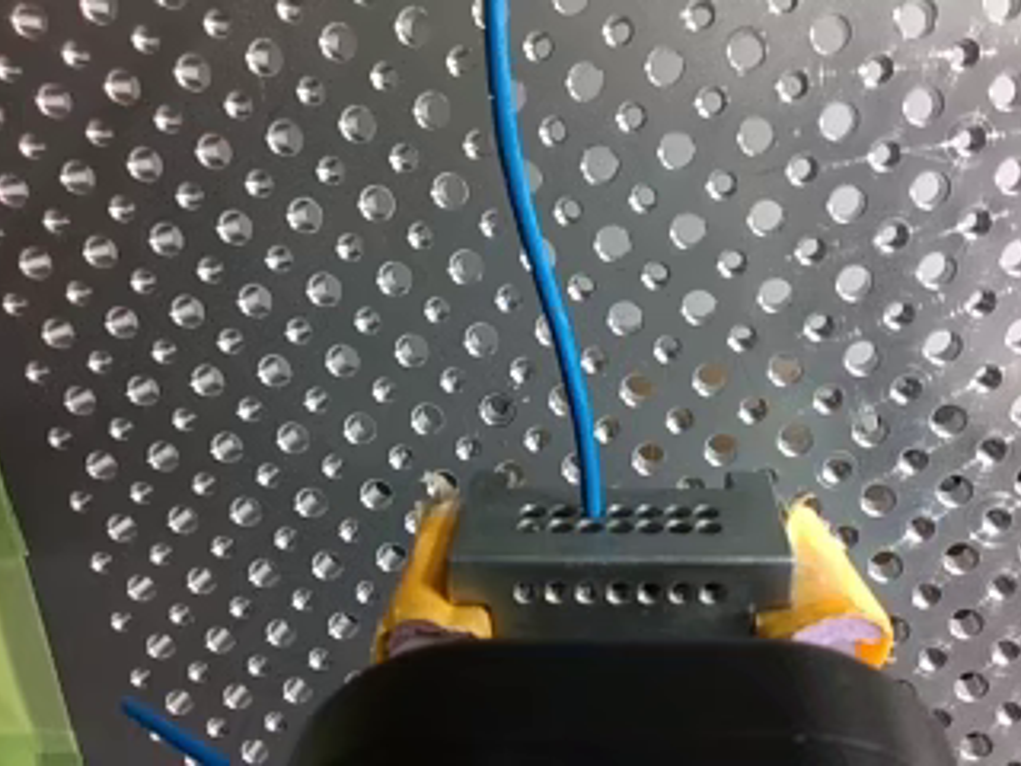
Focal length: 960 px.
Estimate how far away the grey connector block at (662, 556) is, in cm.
11.4
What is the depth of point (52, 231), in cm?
26.5
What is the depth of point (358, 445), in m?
0.274
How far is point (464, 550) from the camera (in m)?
0.114
